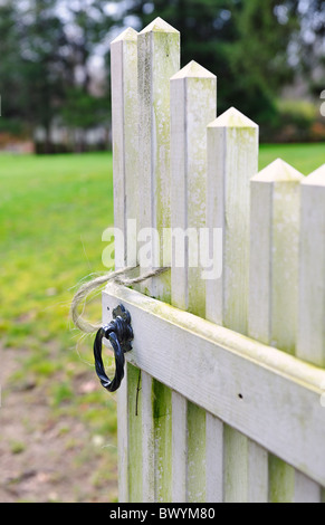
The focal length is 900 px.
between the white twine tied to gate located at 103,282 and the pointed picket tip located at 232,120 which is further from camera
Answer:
white twine tied to gate
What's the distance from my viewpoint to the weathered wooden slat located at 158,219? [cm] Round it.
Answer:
113
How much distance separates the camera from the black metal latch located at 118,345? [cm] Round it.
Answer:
115
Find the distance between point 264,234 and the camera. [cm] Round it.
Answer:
95
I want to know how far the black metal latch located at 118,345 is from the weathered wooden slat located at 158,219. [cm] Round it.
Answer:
17
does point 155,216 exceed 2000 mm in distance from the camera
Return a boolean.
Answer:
False
